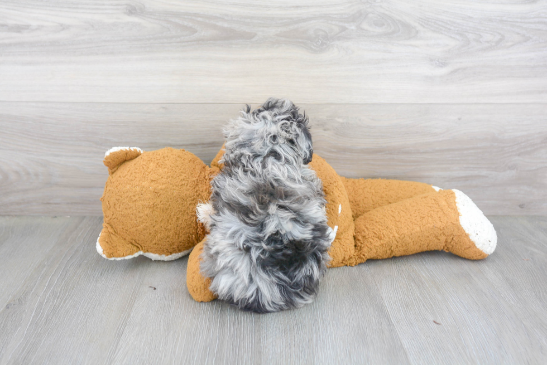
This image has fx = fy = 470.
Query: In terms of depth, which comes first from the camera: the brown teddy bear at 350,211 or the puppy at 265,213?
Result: The puppy.
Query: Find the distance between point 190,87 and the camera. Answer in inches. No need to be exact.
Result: 30 in.
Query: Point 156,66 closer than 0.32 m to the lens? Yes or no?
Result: No.
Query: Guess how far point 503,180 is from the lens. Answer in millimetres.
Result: 854 mm.
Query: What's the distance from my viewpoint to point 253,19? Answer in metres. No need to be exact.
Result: 0.74 m.
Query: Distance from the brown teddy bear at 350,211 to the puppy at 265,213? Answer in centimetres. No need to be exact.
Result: 21 cm.
